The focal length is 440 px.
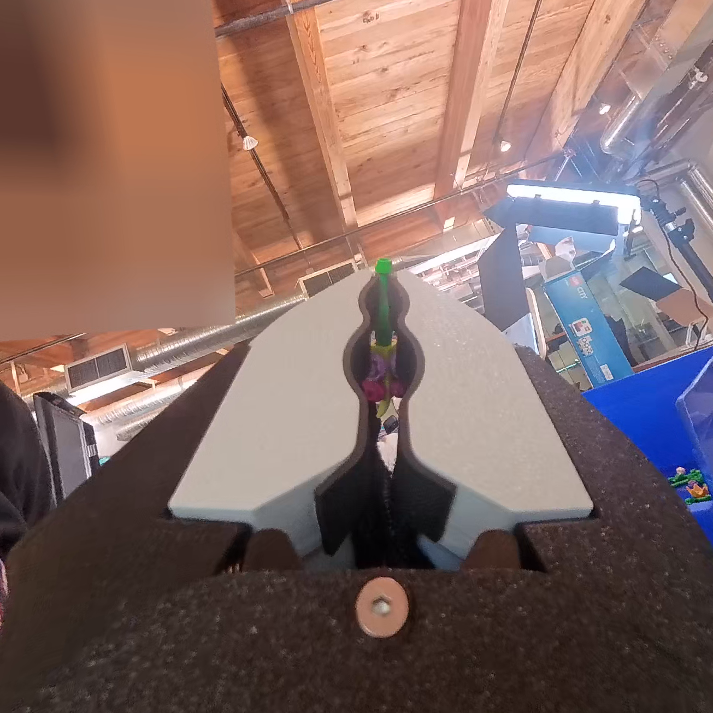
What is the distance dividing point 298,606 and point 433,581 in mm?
16

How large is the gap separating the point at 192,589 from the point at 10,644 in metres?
0.021

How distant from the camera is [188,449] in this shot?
0.254ft

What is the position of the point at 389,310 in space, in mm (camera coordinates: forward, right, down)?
(123, 10, -13)

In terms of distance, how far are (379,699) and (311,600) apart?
0.039 feet

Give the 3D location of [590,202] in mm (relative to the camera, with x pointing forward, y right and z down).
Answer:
(840, 489, -319)

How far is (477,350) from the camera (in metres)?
0.093

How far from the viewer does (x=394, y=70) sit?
3177 millimetres

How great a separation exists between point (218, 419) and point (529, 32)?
434.2 centimetres

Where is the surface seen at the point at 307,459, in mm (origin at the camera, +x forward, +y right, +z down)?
(75, -7, 16)

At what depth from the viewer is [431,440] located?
3.00 inches

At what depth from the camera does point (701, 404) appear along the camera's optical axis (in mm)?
250

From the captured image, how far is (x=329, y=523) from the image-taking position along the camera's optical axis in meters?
0.077

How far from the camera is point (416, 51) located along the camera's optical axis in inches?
120.84

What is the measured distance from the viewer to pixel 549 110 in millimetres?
4237

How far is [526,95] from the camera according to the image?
398.5 centimetres
